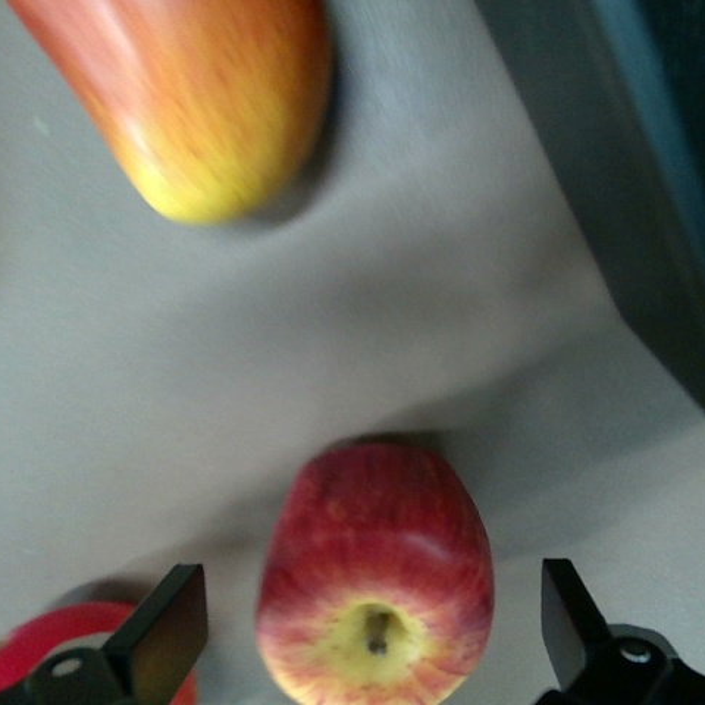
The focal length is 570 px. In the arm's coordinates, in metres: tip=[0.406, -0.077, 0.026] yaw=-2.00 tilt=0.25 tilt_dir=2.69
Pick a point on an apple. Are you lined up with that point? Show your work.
Apple: at (373, 613)
Where the gripper would land: (377, 574)
Offset right in the picture ~ 0.001 m
Offset up in the picture ~ 0.004 m
Picture right, in the arm's axes = (cos(yaw), sin(yaw)) = (cos(-2.00), sin(-2.00)) = (-0.416, -0.909)
Picture up, in the arm's axes = (-sin(yaw), cos(yaw)) = (0.909, -0.416)
Move = offset right * picture right + offset up * picture up = 0.001 * (-0.416, -0.909) + 0.004 * (0.909, -0.416) = (0.003, -0.003) m
Target = tip + move = (0.406, -0.077) + (0.003, -0.003) = (0.409, -0.080) m
Distance to move = sqrt(0.003**2 + (-0.003)**2) = 0.004 m
Lined up (within 0.02 m)? 0.004 < 0.02, so yes
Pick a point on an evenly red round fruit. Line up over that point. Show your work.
Evenly red round fruit: at (8, 660)
Where the gripper would land: (377, 574)
Offset right in the picture ~ -0.115 m
Offset up in the picture ~ -0.028 m
Picture right, in the arm's axes = (cos(yaw), sin(yaw)) = (cos(-2.00), sin(-2.00)) = (-0.416, -0.909)
Picture up, in the arm's axes = (-sin(yaw), cos(yaw)) = (0.909, -0.416)
Move = offset right * picture right + offset up * picture up = -0.115 * (-0.416, -0.909) + (-0.028) * (0.909, -0.416) = (0.022, 0.116) m
Target = tip + move = (0.406, -0.077) + (0.022, 0.116) = (0.428, 0.039) m
Distance to move = sqrt(0.022**2 + 0.116**2) = 0.118 m
Lined up before moving (within 0.02 m)? 0.118 >= 0.02, so no
